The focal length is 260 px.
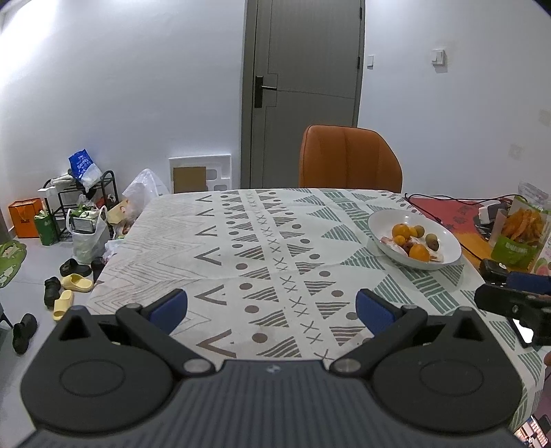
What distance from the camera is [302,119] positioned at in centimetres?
174.2

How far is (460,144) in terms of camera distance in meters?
0.881

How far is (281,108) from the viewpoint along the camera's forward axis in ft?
5.504

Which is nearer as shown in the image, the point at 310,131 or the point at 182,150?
the point at 310,131

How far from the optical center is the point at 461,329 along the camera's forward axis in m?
0.073

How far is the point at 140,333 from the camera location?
7.0 cm

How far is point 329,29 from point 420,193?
1339 millimetres

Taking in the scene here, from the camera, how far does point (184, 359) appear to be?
0.061m

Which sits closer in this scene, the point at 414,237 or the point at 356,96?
the point at 414,237

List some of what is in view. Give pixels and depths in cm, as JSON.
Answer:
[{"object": "orange chair", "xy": [350, 160], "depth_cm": 98.0}, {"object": "bowl", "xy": [379, 224], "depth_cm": 49.6}, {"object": "grey door", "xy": [303, 86], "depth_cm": 162.2}]

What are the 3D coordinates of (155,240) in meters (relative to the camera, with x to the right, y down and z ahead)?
(-0.219, 0.018, 0.445)

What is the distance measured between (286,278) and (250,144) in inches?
61.46

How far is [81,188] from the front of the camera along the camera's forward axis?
149.7 centimetres

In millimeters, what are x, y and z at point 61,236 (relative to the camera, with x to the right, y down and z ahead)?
(-1793, 54, 1621)

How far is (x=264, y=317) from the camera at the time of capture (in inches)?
12.20

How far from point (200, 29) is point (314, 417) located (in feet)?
6.358

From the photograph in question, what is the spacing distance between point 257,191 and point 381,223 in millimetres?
329

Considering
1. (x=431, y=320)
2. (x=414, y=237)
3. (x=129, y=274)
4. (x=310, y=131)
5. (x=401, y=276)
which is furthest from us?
(x=310, y=131)
